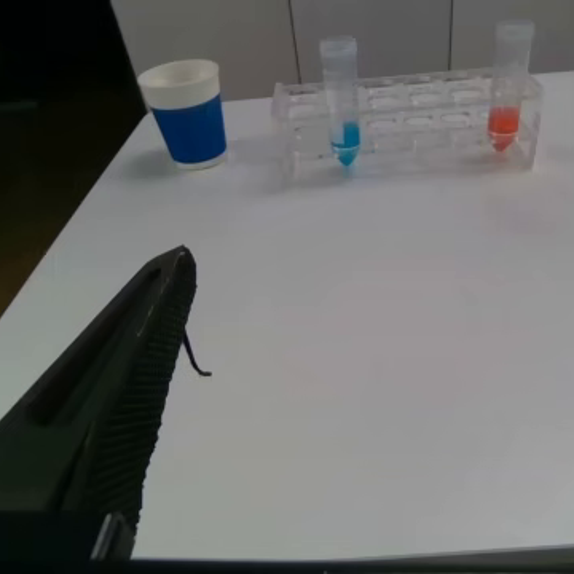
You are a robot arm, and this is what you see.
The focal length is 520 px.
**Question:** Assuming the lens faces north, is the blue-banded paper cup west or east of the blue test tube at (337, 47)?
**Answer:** west

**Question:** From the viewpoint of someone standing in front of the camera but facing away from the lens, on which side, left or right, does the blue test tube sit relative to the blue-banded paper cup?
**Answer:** right

